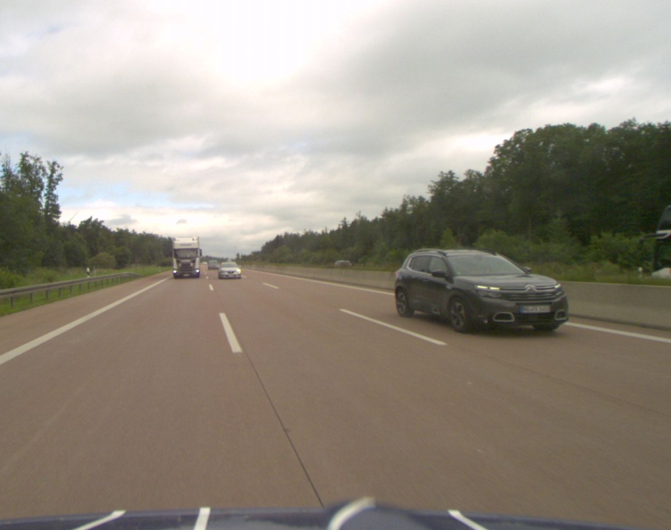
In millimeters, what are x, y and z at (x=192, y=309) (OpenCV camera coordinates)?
(-4950, 1512, 15775)

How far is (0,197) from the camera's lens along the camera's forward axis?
183 ft

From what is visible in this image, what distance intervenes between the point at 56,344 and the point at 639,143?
96534 mm

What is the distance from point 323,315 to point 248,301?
5381 millimetres

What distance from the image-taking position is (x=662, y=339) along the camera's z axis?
421 inches

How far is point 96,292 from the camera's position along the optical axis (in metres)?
24.1

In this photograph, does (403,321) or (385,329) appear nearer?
(385,329)

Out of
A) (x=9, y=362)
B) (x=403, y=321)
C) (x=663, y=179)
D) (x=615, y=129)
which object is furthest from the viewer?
(x=615, y=129)

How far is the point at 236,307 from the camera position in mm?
16464

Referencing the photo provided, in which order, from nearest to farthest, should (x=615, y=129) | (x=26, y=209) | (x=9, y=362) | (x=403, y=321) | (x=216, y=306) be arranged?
(x=9, y=362) → (x=403, y=321) → (x=216, y=306) → (x=26, y=209) → (x=615, y=129)

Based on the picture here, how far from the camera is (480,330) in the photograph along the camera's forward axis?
1154 cm

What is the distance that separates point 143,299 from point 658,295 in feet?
54.6

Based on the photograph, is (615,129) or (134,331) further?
(615,129)

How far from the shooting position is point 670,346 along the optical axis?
10.0m

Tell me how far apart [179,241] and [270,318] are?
106ft

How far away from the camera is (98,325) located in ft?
38.4

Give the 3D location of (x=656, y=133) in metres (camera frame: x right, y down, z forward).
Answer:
(46.46, -20.30, 91.23)

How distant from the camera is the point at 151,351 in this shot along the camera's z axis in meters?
8.51

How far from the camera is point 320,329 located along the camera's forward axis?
11.6 metres

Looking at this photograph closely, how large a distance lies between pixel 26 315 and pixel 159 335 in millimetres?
6982

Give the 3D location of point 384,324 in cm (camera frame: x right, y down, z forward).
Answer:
(93, 143, 1232)

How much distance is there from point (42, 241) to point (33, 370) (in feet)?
236

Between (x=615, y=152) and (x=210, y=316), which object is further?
(x=615, y=152)
